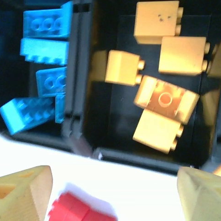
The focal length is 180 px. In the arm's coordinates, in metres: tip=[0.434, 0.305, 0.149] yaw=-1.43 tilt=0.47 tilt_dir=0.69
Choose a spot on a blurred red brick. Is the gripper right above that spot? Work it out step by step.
Blurred red brick: pixel (79, 211)
Where the gripper would land: (138, 137)
Error right in the picture: about -0.079 m
Error up in the picture: about -0.105 m
Picture right, in the arm's axes = (cos(yaw), sin(yaw)) = (cos(-1.43), sin(-1.43)) = (0.140, -0.990)
Picture up, in the arm's axes = (-sin(yaw), cos(yaw)) = (0.990, 0.140)
Move = error right * picture right + error up * picture up = -0.079 * (0.140, -0.990) + (-0.105) * (0.990, 0.140) = (-0.115, 0.064) m
New position = tip + move = (0.434, 0.305) + (-0.115, 0.064) = (0.319, 0.369) m
Length of the move = sqrt((-0.115)^2 + 0.064^2) = 0.132 m
Lined up (within 0.02 m)? 0.132 >= 0.02, so no
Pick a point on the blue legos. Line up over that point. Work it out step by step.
Blue legos: pixel (44, 32)
Where the gripper would land: (138, 137)
Error right in the picture: about -0.116 m
Error up in the picture: about 0.118 m
Picture right, in the arm's axes = (cos(yaw), sin(yaw)) = (cos(-1.43), sin(-1.43)) = (0.140, -0.990)
Picture up, in the arm's axes = (-sin(yaw), cos(yaw)) = (0.990, 0.140)
Move = error right * picture right + error up * picture up = -0.116 * (0.140, -0.990) + 0.118 * (0.990, 0.140) = (0.101, 0.131) m
New position = tip + move = (0.434, 0.305) + (0.101, 0.131) = (0.535, 0.436) m
Length of the move = sqrt(0.101^2 + 0.131^2) = 0.165 m
Lined up already (within 0.02 m)? 0.165 >= 0.02, so no
